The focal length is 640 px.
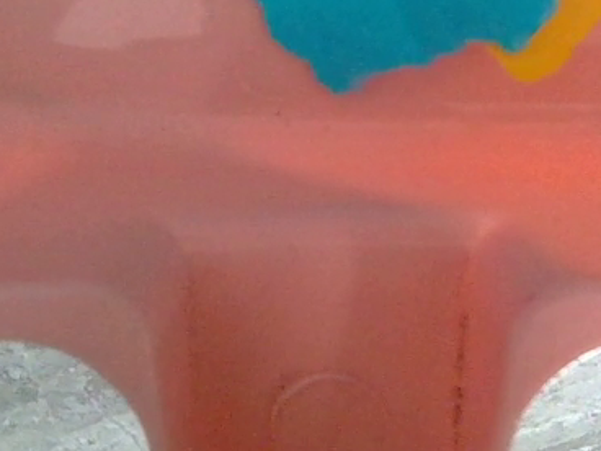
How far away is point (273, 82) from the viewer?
0.072m

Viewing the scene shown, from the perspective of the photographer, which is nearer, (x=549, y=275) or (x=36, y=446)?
(x=549, y=275)

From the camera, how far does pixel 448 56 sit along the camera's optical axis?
0.233 ft

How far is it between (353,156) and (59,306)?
0.030m

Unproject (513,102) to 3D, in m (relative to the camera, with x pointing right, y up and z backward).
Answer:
(0.023, 0.013, -0.069)

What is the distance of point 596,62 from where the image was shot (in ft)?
0.225

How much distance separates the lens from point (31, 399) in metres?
0.137

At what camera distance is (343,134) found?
2.57 inches

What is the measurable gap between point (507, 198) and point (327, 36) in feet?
0.097

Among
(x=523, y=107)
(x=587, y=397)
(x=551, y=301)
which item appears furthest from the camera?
(x=587, y=397)

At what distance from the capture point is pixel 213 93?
0.071m

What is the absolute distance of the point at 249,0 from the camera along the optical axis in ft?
0.234

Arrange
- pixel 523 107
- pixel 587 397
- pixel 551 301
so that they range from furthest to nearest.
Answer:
pixel 587 397 → pixel 523 107 → pixel 551 301

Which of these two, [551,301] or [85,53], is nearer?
[551,301]

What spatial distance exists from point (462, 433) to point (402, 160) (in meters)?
0.025

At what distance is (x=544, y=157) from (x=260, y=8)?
35 mm

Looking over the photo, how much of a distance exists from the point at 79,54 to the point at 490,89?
46 mm

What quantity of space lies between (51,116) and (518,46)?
5.1 centimetres

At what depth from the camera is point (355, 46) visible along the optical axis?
2.82 inches

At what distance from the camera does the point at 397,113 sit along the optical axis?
2.73 inches

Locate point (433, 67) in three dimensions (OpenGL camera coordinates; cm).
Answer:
(1.5, 1.7, -7.1)

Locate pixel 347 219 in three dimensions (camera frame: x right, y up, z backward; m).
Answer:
(0.004, 0.000, -0.050)

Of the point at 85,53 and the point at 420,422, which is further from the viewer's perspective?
the point at 85,53
